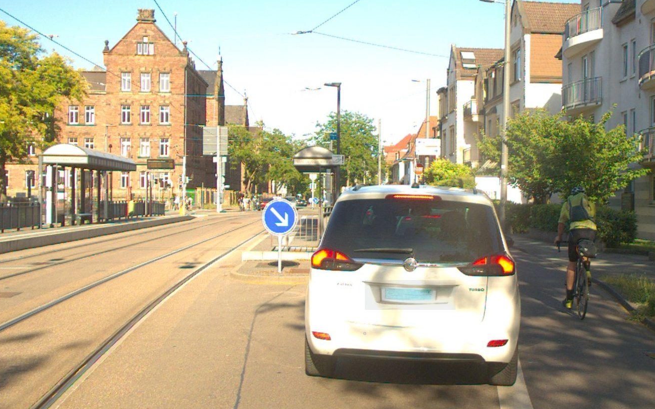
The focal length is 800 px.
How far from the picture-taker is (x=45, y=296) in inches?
498

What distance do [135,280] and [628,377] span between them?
33.6 feet

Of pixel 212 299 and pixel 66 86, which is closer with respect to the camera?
pixel 212 299

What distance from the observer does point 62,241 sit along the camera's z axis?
86.2 feet

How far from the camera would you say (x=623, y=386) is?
6769mm

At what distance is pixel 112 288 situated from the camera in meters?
13.7

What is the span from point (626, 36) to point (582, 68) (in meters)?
4.59

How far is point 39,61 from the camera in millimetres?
57769

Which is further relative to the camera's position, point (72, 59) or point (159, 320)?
point (72, 59)

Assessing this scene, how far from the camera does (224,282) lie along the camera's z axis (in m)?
14.6

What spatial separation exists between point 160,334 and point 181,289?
442 centimetres

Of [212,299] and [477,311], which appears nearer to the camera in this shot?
[477,311]

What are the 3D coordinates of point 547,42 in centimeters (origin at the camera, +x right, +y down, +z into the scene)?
(1365, -963, 4916)

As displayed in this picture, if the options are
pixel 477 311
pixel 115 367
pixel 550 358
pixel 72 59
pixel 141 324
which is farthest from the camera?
pixel 72 59

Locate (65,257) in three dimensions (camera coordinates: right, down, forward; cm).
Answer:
(-657, 127, 2072)

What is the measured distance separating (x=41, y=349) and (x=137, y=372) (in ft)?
5.71

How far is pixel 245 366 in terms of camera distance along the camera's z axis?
7414mm

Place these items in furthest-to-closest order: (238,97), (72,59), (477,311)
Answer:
(72,59)
(238,97)
(477,311)

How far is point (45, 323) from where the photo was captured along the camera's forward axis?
1001 cm

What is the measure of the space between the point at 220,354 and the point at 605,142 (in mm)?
23329

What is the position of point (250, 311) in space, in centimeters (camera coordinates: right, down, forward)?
(-104, 137, 1100)

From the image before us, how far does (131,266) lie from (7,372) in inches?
427

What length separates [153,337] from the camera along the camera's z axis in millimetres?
9032
